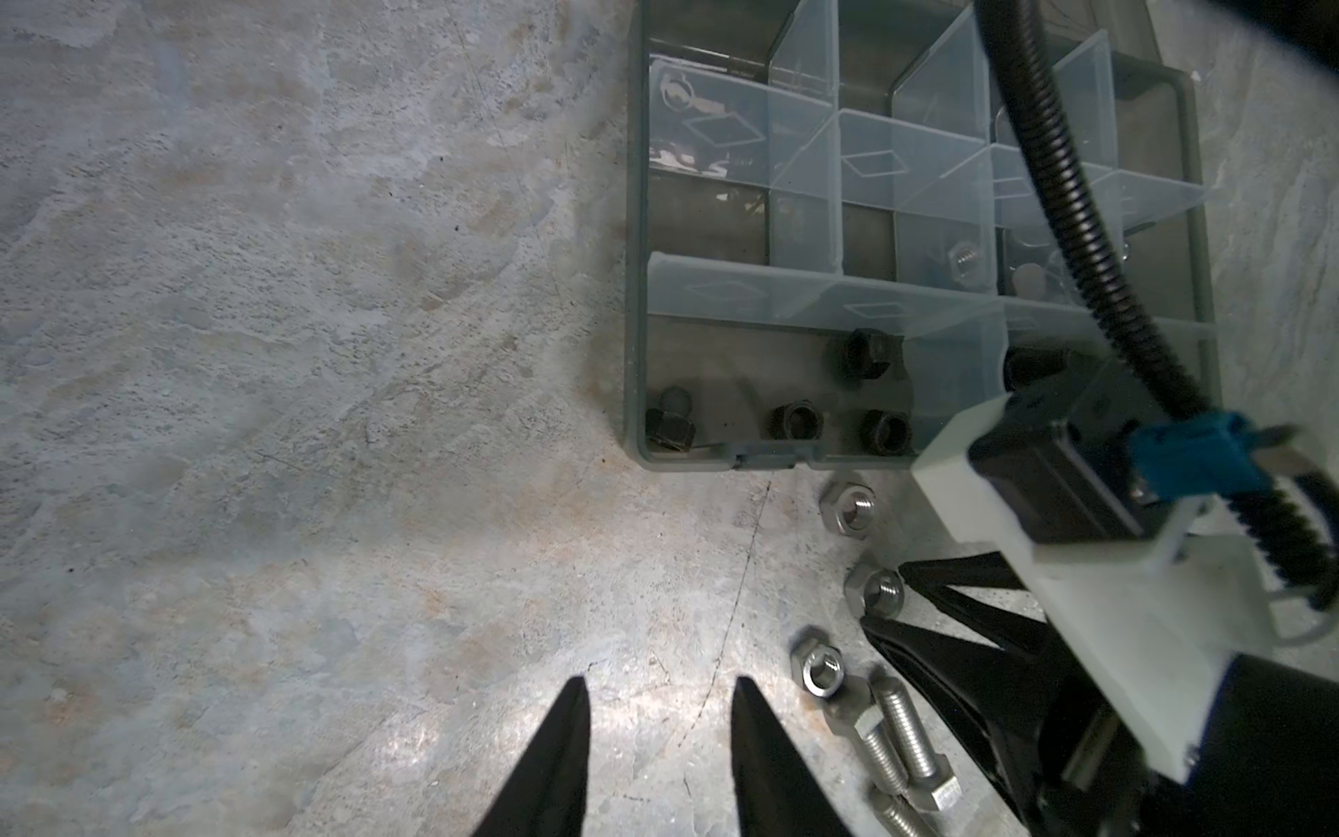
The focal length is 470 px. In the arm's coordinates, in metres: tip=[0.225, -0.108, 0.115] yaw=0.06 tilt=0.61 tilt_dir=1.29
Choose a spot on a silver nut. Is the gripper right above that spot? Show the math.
Silver nut: at (848, 498)
Going straight down, the gripper lands at: (596, 586)
Gap right in the picture ≈ 0.123 m
Gap up in the picture ≈ 0.033 m
Picture right, in the arm's axes = (cos(yaw), sin(yaw)) = (cos(0.06), sin(0.06)) = (0.998, 0.060)
Picture up, in the arm's axes = (-sin(yaw), cos(yaw)) = (-0.060, 0.998)
Move = gap right × picture right + gap up × picture up = 0.123 × (0.998, 0.060) + 0.033 × (-0.060, 0.998) = (0.121, 0.040) m
New position = tip + move = (0.225, -0.108) + (0.121, 0.040) = (0.346, -0.068) m
Distance to move = √(0.121² + 0.040²) = 0.127 m
Lined up (within 0.02 m)? 0.127 ≥ 0.02, so no
